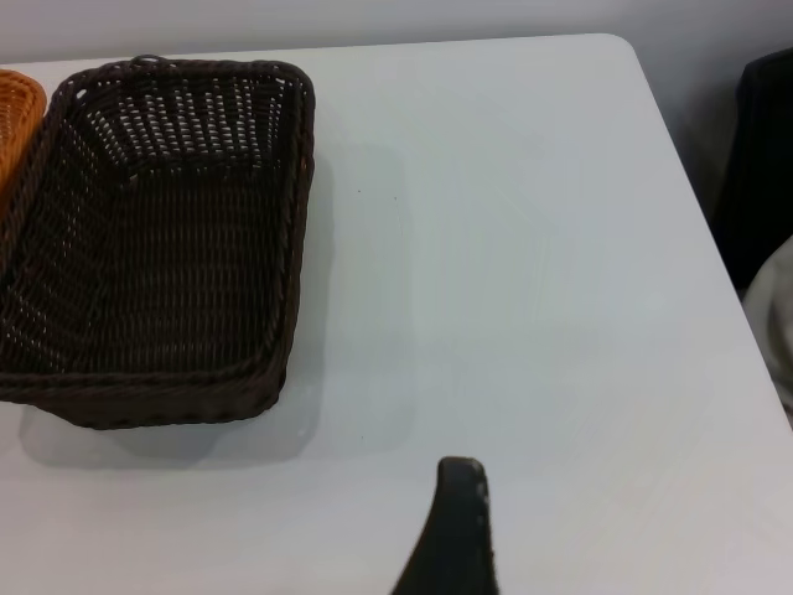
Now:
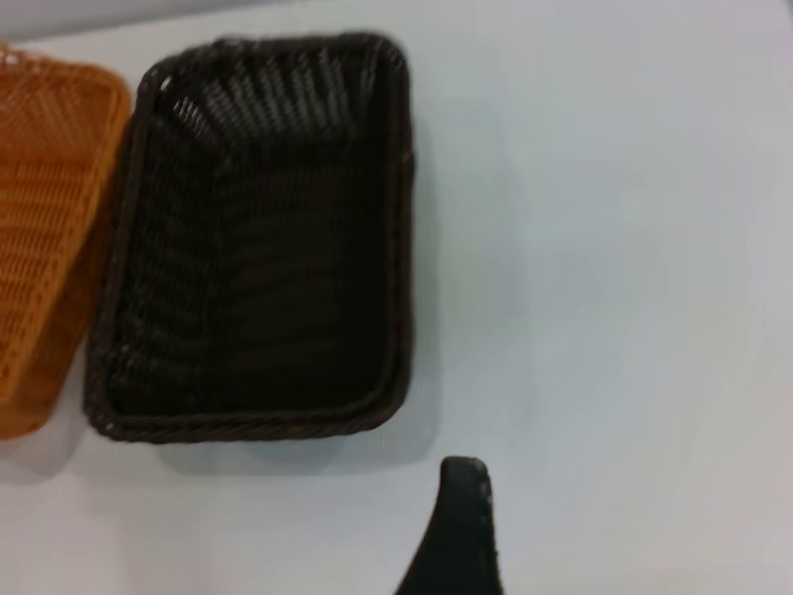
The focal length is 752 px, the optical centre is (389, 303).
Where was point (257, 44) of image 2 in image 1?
[173, 63]
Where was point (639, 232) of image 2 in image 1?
[515, 262]
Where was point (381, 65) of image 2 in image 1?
[288, 92]
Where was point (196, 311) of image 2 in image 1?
[83, 305]
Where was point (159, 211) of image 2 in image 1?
[57, 204]
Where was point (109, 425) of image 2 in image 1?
out of view
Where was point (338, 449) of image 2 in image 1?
[215, 442]
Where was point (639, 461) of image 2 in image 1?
[506, 460]
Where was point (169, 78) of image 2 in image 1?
[85, 90]
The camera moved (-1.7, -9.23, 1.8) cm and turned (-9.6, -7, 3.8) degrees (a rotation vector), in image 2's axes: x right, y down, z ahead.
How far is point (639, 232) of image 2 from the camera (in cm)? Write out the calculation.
Same point in image 1: (515, 262)
Lens distortion: small
Corrected for the turn = (515, 262) rotated by (9.6, 7, -3.8) degrees = (609, 118)
Parallax in y = 118 - 232 = -114 px
Pixels from centre = 118 - 303 = -185 px
Depth = (focal length * move down - pixels from centre * move ahead) / parallax = (752 * (-9.23) - (-185) * 1.8) / (-114) = (-6940.96 - (-333)) / (-114) = -6607.96 / (-114) = 58.0 cm
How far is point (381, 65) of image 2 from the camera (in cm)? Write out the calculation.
Same point in image 1: (288, 92)
Lens distortion: small
Corrected for the turn = (288, 92) rotated by (9.6, 7, -3.8) degrees = (358, -44)
Parallax in y = -44 - 65 = -109 px
Pixels from centre = -44 - 303 = -347 px
Depth = (focal length * move down - pixels from centre * move ahead) / parallax = (752 * (-9.23) - (-347) * 1.8) / (-109) = (-6940.96 - (-624.6)) / (-109) = -6316.36 / (-109) = 57.9 cm
